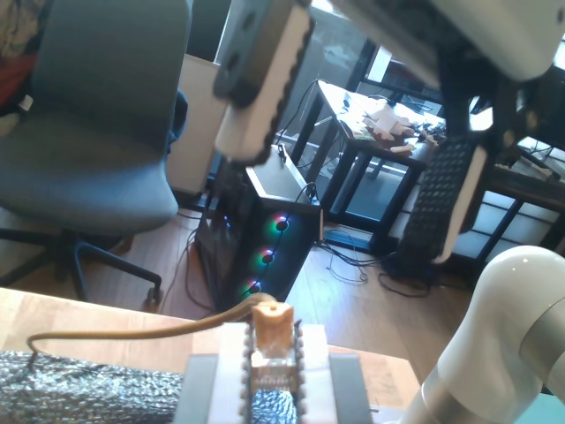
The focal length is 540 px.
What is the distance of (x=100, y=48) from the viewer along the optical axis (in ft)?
4.783

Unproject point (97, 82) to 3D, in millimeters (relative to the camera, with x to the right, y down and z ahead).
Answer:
(-518, -371, 1510)

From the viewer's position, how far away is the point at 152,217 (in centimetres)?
142.4

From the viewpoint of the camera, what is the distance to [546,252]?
1.762 ft

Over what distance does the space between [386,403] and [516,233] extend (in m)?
2.287

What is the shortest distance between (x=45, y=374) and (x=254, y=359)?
432 millimetres

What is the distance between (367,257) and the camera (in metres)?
2.668

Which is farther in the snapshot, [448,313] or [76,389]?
[448,313]

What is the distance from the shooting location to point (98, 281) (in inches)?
71.32

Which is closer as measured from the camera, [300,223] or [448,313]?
[300,223]

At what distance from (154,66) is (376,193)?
68.14 inches

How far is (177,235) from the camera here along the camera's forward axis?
2.203 metres

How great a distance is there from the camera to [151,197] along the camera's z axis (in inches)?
57.63

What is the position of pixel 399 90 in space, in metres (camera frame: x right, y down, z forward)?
(0.434, -0.470, 2.026)

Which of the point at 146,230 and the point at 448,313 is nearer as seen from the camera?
the point at 146,230

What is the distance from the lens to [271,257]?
1783 mm

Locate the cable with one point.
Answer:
[133,332]

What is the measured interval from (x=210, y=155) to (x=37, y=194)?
1043 millimetres
